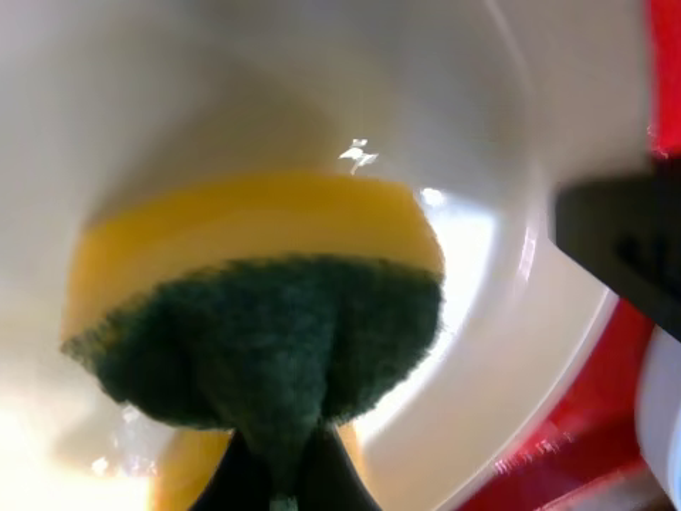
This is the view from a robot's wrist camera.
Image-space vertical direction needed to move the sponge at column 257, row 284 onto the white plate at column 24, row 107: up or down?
Up.
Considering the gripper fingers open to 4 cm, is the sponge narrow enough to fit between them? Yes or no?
No.
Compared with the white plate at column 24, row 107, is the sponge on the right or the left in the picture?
Right.
